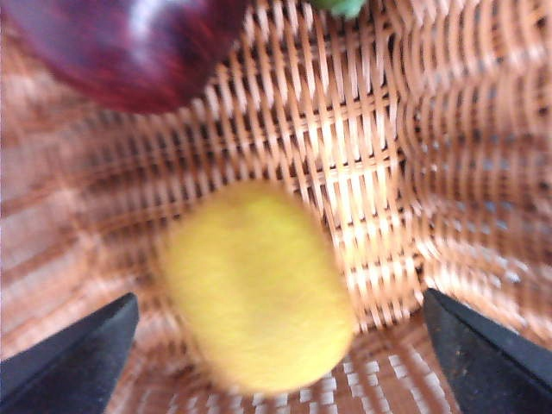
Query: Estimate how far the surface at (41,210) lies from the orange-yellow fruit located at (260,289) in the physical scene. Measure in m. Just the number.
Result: 0.089
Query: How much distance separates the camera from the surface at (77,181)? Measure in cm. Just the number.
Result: 15.4
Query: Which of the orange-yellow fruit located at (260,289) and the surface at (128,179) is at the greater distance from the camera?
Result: surface at (128,179)
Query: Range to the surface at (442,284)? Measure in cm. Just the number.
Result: 15.7
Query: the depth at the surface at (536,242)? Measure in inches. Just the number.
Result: 4.3
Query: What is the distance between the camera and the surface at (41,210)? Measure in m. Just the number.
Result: 0.144
